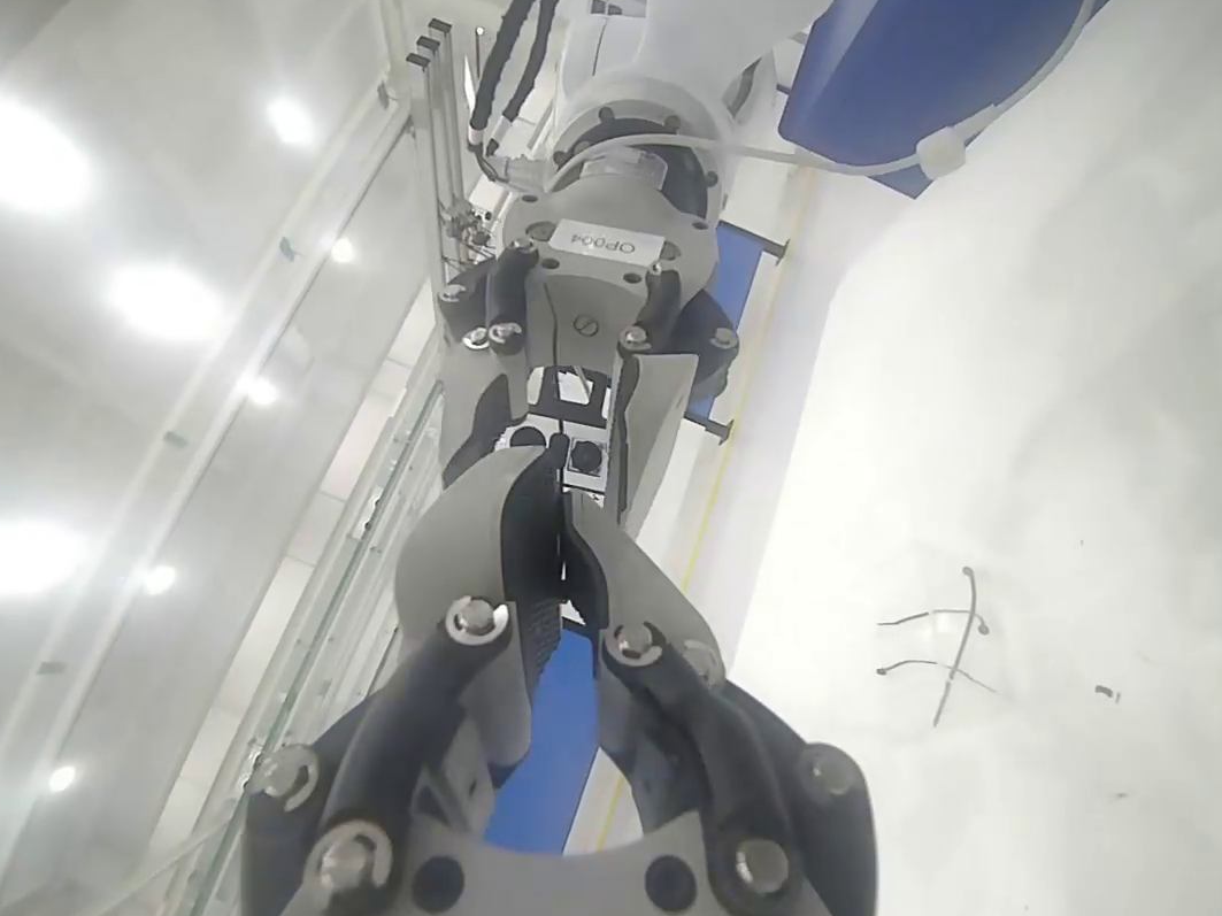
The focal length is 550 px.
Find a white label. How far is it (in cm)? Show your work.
Pixel: (575, 236)
Edges: (554, 233), (660, 253)
Apparent size = √((660 − 554)² + (253 − 233)²) = 108 px
True size ≈ 3.7 cm
Distance from the camera = focal length × true size ÷ apparent size = 550 × 3.7 ÷ 108 = 18.8 cm
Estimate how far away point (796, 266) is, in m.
3.335
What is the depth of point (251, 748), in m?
5.316
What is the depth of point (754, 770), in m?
0.070
